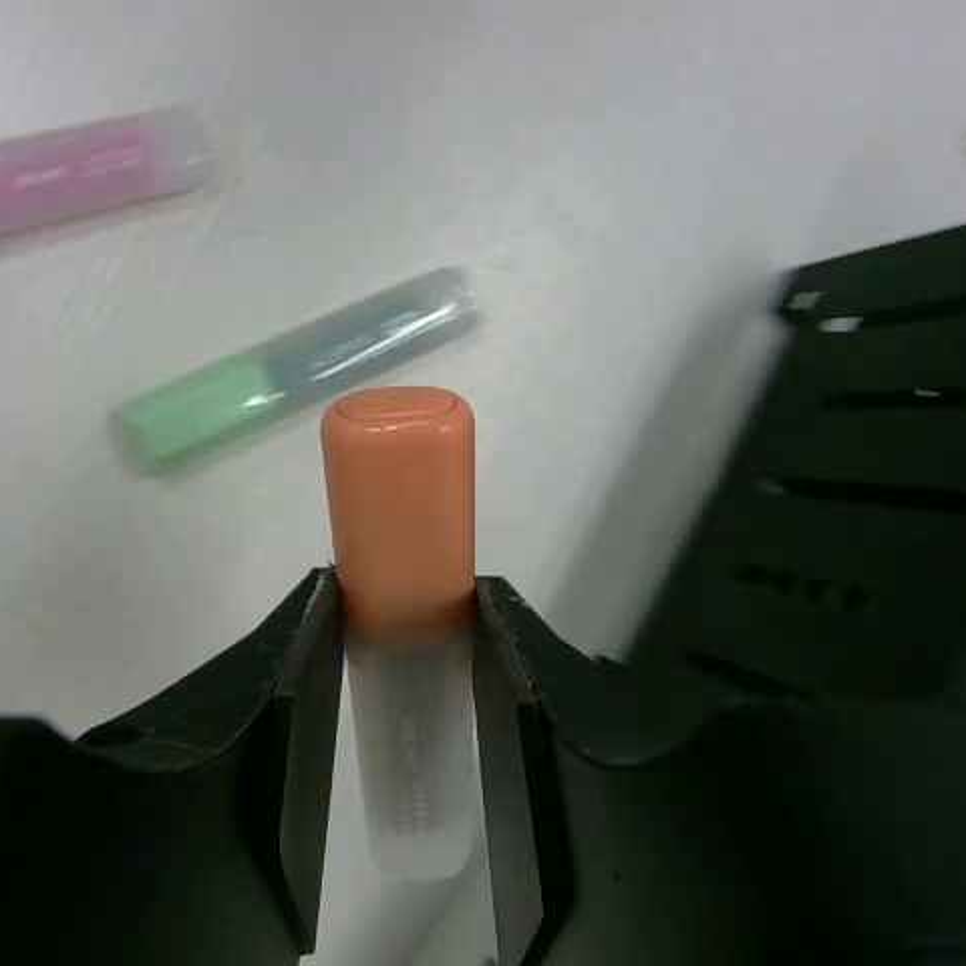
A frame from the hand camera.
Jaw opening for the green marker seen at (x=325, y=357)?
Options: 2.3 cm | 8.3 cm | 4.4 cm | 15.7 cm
2.3 cm
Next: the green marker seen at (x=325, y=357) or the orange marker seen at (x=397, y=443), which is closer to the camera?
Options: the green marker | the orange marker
the orange marker
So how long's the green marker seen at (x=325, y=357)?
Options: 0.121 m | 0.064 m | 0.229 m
0.121 m
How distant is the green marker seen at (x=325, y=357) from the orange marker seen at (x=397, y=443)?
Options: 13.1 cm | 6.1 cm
13.1 cm
